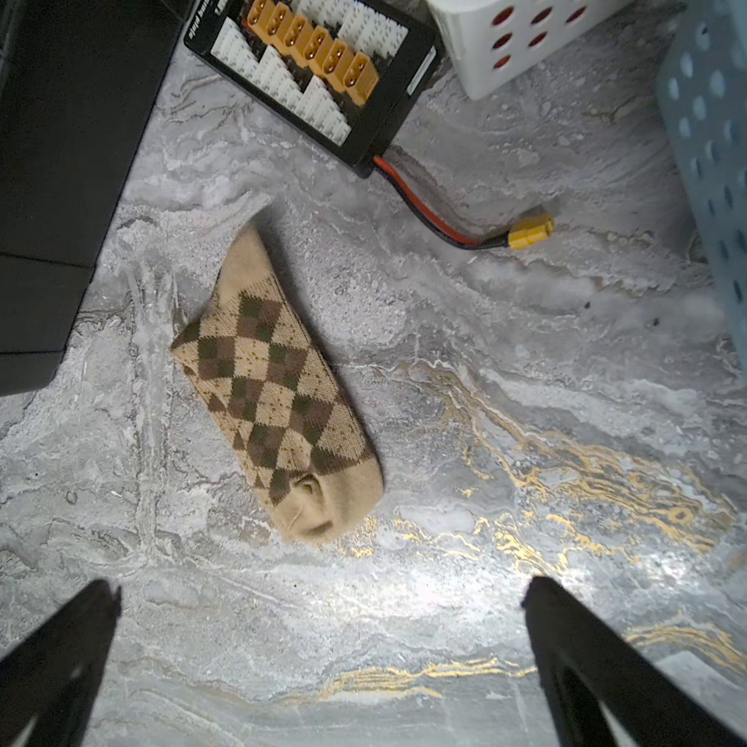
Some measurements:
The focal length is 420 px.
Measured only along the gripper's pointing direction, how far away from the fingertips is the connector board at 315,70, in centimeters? 19.8
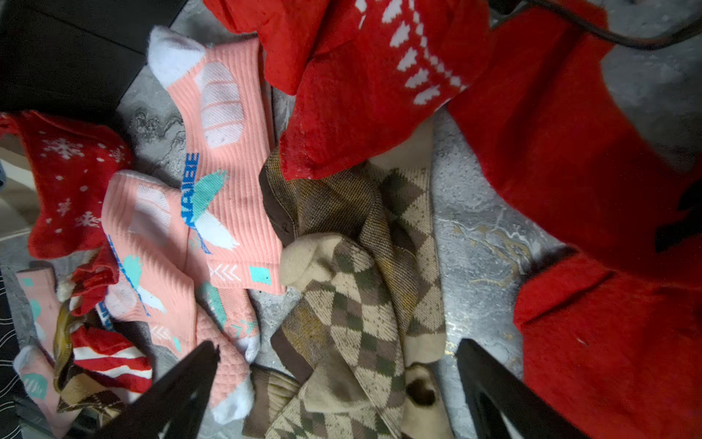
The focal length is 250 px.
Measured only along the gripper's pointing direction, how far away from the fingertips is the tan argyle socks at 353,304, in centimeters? 6.2
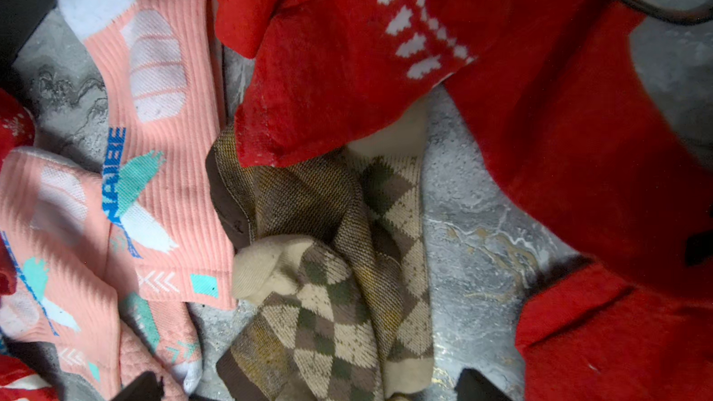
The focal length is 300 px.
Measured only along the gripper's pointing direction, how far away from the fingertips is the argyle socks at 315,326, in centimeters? 6.6
